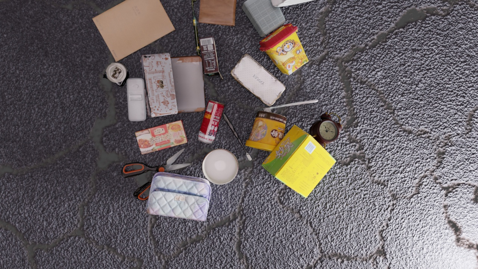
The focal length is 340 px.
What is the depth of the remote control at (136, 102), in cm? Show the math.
Edge pixels: (134, 77), (137, 121)
True size parallel to the image plane ≈ 13.8 cm
Size in the image = sqrt((137 - 134)^2 + (121 - 77)^2) = 44 px
Depth = focal length * true size / size in the image = 340 * 13.8 / 44 = 106.6 cm
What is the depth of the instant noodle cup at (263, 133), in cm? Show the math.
Edge pixels: (273, 113), (261, 149)
True size parallel to the image plane ≈ 12.1 cm
Size in the image = sqrt((273 - 261)^2 + (149 - 113)^2) = 38 px
Depth = focal length * true size / size in the image = 340 * 12.1 / 38 = 108.3 cm
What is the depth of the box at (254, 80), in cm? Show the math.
Edge pixels: (237, 63), (279, 97)
True size parallel to the image plane ≈ 17.1 cm
Size in the image = sqrt((279 - 237)^2 + (97 - 63)^2) = 54 px
Depth = focal length * true size / size in the image = 340 * 17.1 / 54 = 107.7 cm
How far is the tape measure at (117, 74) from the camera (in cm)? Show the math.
Edge pixels: (107, 67), (127, 78)
True size parallel to the image plane ≈ 7.2 cm
Size in the image = sqrt((127 - 107)^2 + (78 - 67)^2) = 23 px
Depth = focal length * true size / size in the image = 340 * 7.2 / 23 = 106.4 cm
